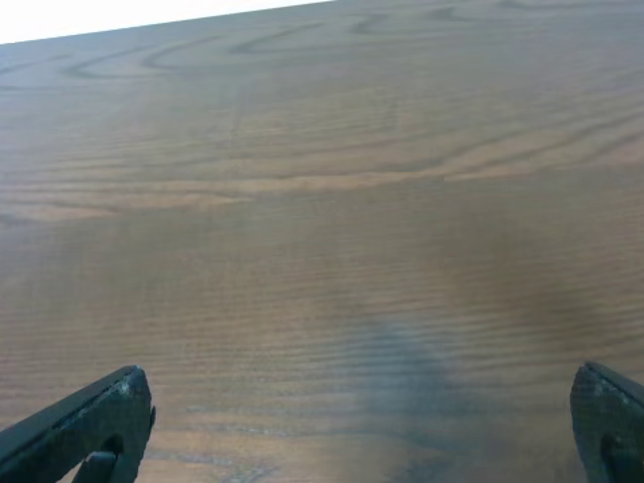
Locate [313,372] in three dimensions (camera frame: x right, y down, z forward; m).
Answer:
(-0.004, 0.068, 0.228)

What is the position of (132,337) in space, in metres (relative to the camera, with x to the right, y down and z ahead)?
(-0.110, 0.056, 0.262)

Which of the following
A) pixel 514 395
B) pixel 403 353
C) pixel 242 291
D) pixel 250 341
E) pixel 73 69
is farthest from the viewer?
pixel 73 69

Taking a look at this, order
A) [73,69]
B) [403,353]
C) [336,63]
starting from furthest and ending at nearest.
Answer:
[73,69], [336,63], [403,353]

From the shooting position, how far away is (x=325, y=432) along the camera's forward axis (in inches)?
8.18

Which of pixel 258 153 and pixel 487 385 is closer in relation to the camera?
pixel 487 385

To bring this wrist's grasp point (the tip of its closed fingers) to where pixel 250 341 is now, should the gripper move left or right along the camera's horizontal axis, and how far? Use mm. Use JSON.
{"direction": "left", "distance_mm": 46}

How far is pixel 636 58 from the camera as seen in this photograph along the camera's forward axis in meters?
0.361

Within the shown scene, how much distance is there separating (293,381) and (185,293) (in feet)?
0.308

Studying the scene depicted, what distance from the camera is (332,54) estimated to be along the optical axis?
44.4cm

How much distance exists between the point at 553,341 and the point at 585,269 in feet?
0.174

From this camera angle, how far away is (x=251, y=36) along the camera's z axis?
49.5 centimetres

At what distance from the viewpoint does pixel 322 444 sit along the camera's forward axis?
20.4 cm

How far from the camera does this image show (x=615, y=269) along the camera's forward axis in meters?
0.235

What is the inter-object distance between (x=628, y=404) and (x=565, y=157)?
10.64 inches

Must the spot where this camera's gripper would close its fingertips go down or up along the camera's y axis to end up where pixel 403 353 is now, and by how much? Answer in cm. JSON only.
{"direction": "down", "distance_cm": 2.4}

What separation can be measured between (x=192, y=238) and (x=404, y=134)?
179 mm

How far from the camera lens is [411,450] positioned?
0.196 meters

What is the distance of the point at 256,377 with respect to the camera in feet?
0.762

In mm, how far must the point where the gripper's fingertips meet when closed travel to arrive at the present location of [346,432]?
125

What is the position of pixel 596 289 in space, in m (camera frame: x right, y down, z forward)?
(0.152, 0.026, 0.229)

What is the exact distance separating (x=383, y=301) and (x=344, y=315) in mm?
24

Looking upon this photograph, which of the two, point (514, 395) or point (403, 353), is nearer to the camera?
point (514, 395)

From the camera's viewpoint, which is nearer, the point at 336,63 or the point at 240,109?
the point at 240,109

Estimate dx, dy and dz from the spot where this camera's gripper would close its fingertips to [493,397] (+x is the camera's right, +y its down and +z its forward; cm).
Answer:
(7.6, 4.1, 10.9)

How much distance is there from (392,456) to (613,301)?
14.5cm

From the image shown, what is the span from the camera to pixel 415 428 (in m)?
0.201
